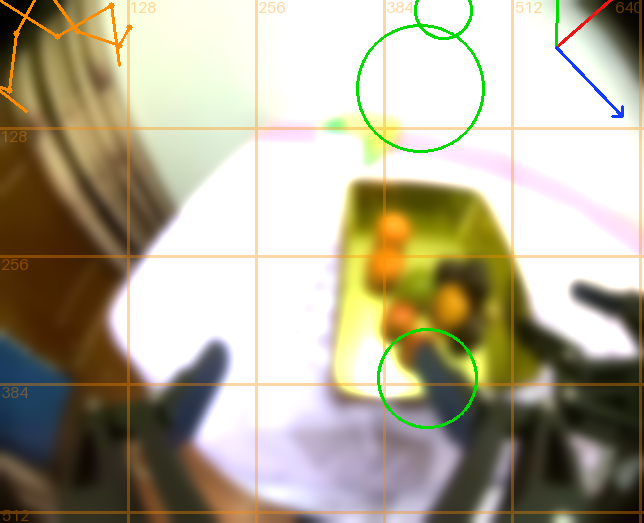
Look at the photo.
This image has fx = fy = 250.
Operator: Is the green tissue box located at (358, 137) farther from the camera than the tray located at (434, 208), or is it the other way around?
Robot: the green tissue box
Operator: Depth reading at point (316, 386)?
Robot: 194 mm
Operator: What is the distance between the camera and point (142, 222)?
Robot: 872 mm
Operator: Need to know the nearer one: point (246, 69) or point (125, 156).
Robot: point (246, 69)
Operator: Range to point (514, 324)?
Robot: 184 mm
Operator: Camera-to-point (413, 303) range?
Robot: 210 mm
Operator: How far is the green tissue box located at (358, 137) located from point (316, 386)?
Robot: 346 mm
